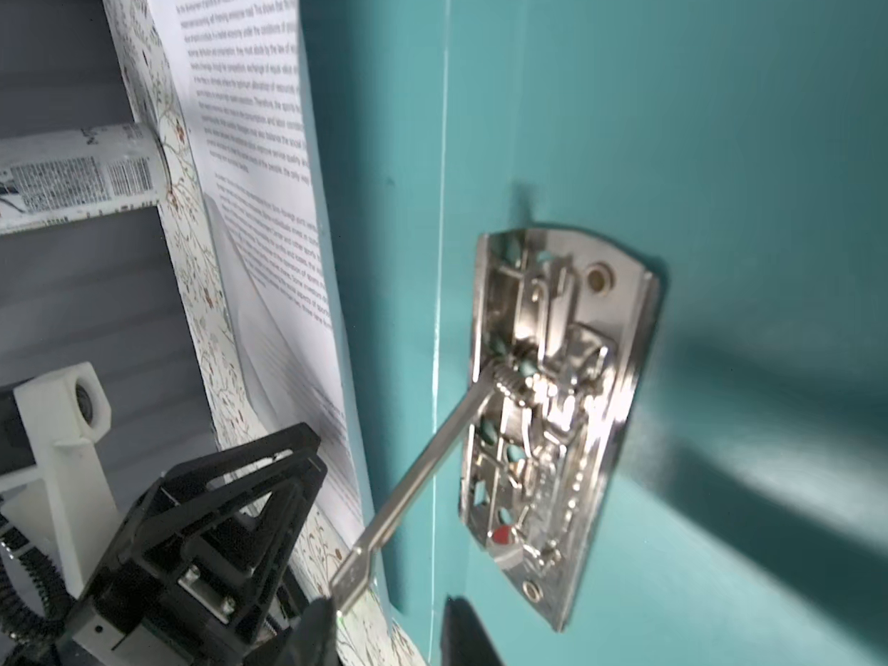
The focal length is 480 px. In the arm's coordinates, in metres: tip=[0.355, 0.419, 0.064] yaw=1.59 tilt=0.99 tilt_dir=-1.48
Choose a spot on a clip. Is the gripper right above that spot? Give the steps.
Clip: at (552, 415)
Going straight down, the gripper lands at: (545, 513)
Offset right in the image ~ -0.003 m
Offset up in the image ~ 0.026 m
Image right, in the arm's axes = (cos(yaw), sin(yaw)) = (cos(1.59), sin(1.59)) = (-0.019, 1.000)
Image up, in the arm's axes = (-sin(yaw), cos(yaw)) = (-1.000, -0.019)
Move = offset right * image right + offset up * image up = -0.003 * (-0.019, 1.000) + 0.026 * (-1.000, -0.019) = (-0.026, -0.003) m
New position = tip + move = (0.355, 0.419) + (-0.026, -0.003) = (0.329, 0.416) m
Distance to move = sqrt((-0.026)**2 + (-0.003)**2) = 0.026 m
Lined up (within 0.02 m)? 0.026 >= 0.02, so no
